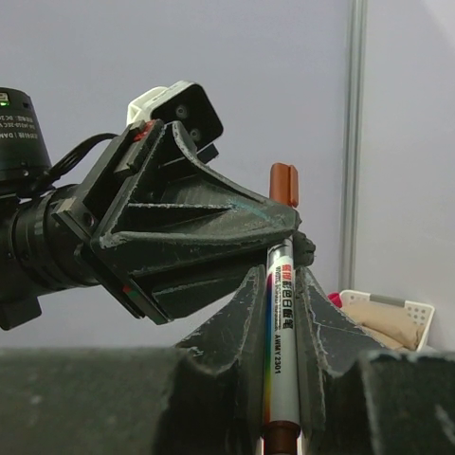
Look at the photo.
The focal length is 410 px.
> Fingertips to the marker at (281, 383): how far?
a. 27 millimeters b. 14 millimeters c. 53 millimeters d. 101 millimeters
c.
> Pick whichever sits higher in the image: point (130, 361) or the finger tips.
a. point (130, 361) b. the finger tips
b.
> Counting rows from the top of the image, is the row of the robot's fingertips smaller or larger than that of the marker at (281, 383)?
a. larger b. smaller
b.
